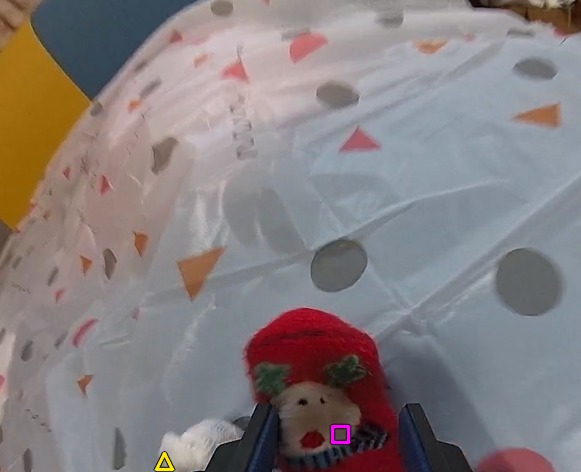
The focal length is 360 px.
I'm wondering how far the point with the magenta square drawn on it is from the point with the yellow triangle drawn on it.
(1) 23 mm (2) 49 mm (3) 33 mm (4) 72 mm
4
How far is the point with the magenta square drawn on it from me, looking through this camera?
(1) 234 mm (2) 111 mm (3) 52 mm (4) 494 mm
2
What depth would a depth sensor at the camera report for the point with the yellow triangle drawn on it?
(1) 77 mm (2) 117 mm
2
